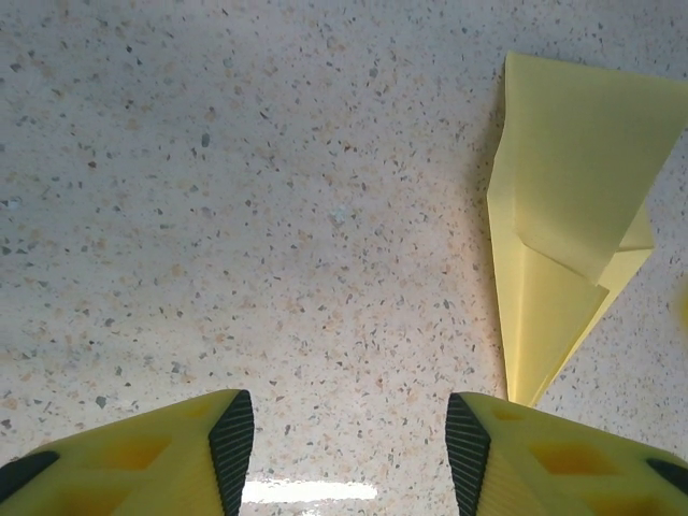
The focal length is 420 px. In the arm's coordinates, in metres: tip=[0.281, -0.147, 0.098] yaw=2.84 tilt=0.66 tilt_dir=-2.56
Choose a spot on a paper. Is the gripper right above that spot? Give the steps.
Paper: at (591, 133)
Going straight down, the gripper lands at: (256, 344)
Gap right in the picture ≈ 0.161 m
Gap up in the picture ≈ 0.100 m
Picture right, in the arm's axes = (cos(yaw), sin(yaw)) = (cos(2.84), sin(2.84)) = (-0.955, 0.297)
Picture up, in the arm's axes = (-sin(yaw), cos(yaw)) = (-0.297, -0.955)
Move = gap right × picture right + gap up × picture up = 0.161 × (-0.955, 0.297) + 0.100 × (-0.297, -0.955) = (-0.183, -0.048) m
Target = tip + move = (0.281, -0.147) + (-0.183, -0.048) = (0.098, -0.195) m
Distance to move = √((-0.183)² + (-0.048)²) = 0.189 m
Lined up (within 0.02 m)? 0.189 ≥ 0.02, so no
